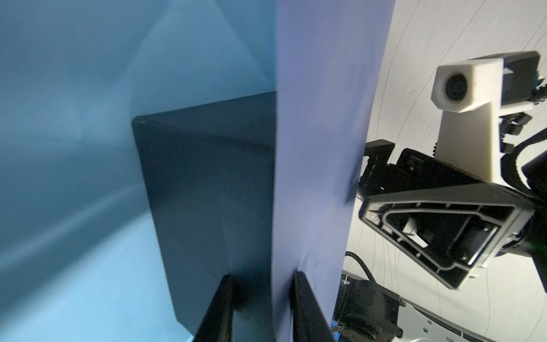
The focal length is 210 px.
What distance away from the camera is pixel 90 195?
8.0 cm

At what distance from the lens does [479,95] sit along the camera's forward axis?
0.148 m

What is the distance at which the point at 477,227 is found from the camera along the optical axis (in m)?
0.148

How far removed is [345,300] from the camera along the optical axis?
15.60 inches

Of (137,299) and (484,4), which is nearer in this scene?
(137,299)

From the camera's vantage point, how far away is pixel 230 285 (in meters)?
0.080

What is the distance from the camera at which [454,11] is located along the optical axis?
1.423ft

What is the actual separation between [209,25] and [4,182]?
0.331 feet

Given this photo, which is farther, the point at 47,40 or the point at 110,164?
the point at 110,164

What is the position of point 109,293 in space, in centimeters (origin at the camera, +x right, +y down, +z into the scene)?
(-7.6, 5.3, 9.5)

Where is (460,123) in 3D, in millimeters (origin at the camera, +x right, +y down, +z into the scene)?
(140, -34, 171)

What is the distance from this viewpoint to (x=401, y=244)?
0.165 m

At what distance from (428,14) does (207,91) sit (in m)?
0.546

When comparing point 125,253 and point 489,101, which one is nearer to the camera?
point 125,253

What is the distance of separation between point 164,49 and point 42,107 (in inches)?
1.96

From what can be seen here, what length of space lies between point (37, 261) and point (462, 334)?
54.3 cm

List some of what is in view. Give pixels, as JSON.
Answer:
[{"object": "dark navy gift box", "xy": [207, 187]}]

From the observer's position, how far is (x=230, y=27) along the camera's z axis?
0.121 meters
